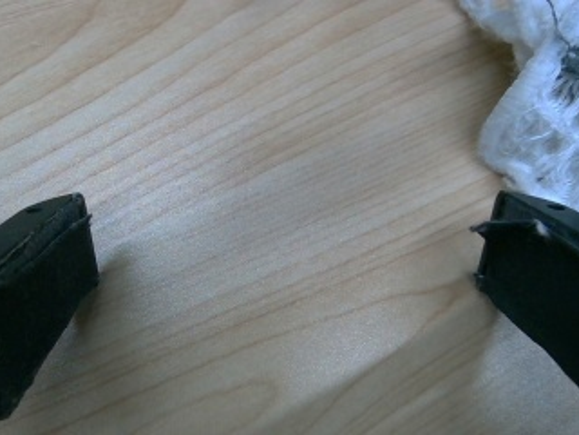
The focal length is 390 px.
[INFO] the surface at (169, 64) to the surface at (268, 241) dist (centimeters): 6.3
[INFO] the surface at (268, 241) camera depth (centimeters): 9.6
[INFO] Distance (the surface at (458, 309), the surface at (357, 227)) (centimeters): 3.0
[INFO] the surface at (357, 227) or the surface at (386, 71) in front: surface at (357, 227)
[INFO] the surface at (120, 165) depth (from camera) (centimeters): 10.1
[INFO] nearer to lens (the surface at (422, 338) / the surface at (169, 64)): surface at (422, 338)
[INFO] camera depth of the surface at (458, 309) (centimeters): 9.4
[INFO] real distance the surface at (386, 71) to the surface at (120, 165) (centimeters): 8.2
